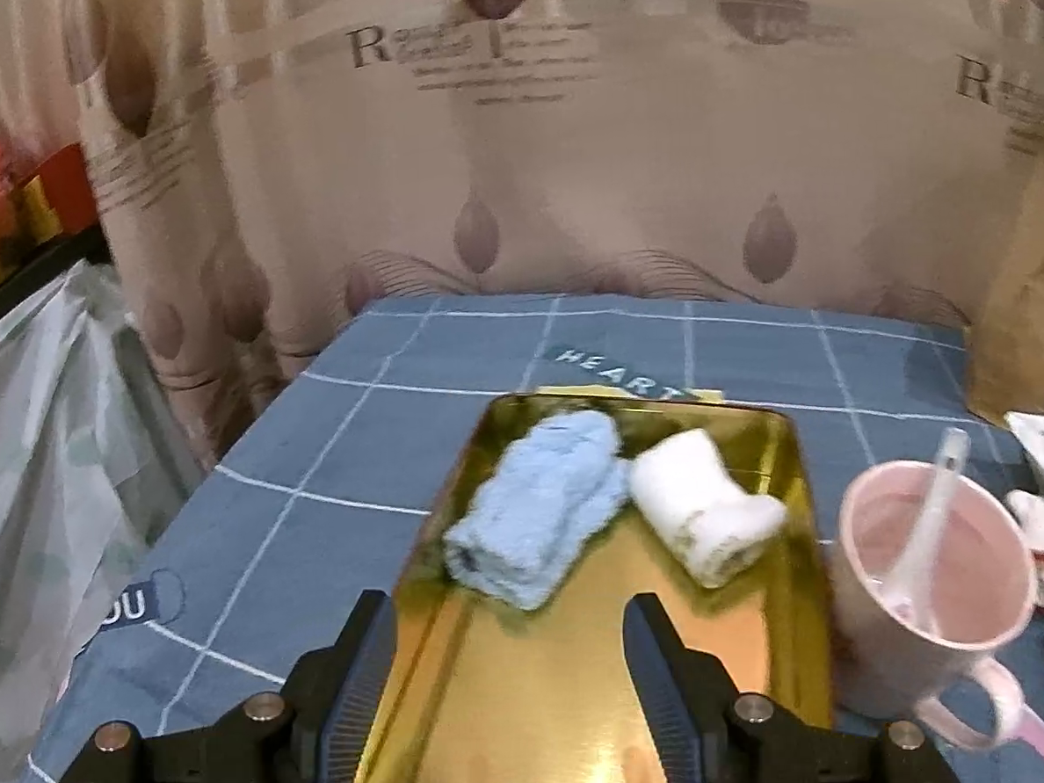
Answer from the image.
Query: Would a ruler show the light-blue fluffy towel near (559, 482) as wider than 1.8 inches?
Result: Yes.
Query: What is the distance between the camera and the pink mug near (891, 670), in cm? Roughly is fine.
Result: The pink mug near (891, 670) sits about 15 centimetres away.
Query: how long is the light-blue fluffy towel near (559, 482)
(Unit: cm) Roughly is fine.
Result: Looks like 12 centimetres.
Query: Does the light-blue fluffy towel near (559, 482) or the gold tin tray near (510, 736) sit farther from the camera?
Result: the light-blue fluffy towel
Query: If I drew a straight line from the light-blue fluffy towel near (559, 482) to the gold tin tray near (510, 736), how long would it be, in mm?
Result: Looks like 126 millimetres.
